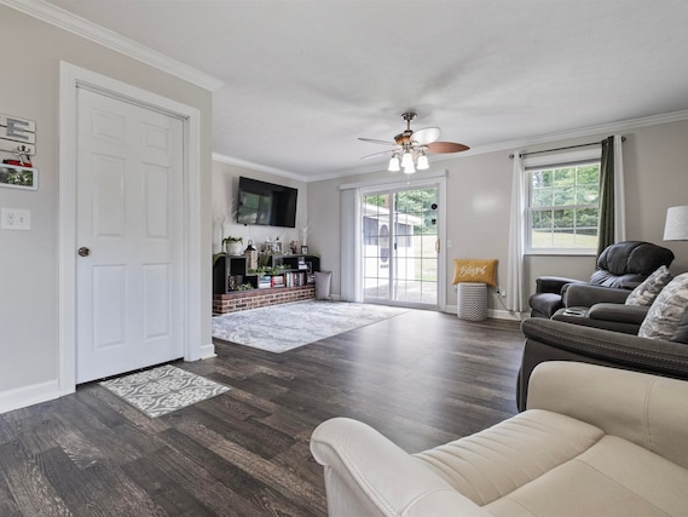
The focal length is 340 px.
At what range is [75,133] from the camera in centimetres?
232

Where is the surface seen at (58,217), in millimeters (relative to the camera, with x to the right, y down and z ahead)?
(-1841, -265, 2234)

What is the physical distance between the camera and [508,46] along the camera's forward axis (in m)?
2.46

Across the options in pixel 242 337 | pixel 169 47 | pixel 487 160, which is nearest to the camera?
pixel 169 47

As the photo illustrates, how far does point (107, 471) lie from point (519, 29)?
134 inches

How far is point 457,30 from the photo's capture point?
2.31m

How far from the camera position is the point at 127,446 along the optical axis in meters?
1.67

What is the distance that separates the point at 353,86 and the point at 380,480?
3225mm

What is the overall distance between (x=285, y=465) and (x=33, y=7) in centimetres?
300

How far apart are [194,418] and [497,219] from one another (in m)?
4.38

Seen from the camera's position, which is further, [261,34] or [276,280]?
[276,280]

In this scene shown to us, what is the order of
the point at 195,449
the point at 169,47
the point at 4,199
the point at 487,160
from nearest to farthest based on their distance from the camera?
the point at 195,449, the point at 4,199, the point at 169,47, the point at 487,160

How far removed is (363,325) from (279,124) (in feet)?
8.78

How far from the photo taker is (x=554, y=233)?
14.6ft

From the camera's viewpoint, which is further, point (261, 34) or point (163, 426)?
point (261, 34)

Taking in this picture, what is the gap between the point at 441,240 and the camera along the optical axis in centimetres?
532

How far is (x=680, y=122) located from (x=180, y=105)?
5056 mm

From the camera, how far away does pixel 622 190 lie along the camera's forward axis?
3828 millimetres

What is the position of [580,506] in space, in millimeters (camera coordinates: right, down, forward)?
(490, 512, 692)

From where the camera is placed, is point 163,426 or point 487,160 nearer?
point 163,426

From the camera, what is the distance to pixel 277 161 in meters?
5.81

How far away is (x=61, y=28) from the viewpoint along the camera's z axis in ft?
7.39

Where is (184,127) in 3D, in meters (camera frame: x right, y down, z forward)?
(-1.36, -1.11, 2.93)
